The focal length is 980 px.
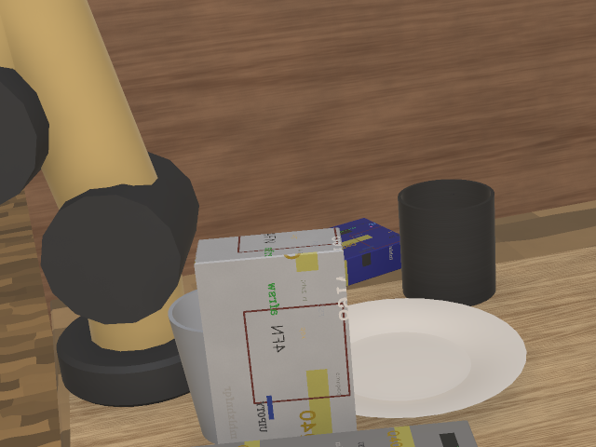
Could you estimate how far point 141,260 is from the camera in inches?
27.84

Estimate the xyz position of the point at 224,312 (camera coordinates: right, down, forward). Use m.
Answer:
(-0.043, 0.052, 0.572)

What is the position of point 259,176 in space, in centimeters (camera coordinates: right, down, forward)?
(-4.4, -5.3, 110.4)

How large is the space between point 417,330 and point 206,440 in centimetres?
21.2

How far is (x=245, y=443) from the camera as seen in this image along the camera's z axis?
573 millimetres

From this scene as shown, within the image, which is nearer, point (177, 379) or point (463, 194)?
point (177, 379)

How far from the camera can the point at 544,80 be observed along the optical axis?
1.160m

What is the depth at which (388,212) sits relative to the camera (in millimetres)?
1162

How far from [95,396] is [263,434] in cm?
19.3

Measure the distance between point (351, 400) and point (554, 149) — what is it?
68.9cm

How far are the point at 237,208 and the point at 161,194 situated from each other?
38.1 centimetres

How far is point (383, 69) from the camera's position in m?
1.102

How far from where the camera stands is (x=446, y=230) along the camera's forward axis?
0.826 metres

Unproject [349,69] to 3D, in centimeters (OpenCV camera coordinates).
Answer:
(5.8, -17.2, 109.2)

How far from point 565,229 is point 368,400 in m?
0.389

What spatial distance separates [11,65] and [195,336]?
0.752 ft

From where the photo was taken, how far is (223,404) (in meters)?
0.594

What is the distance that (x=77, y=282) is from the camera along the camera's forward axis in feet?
2.345

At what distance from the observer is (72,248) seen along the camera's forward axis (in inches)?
27.76
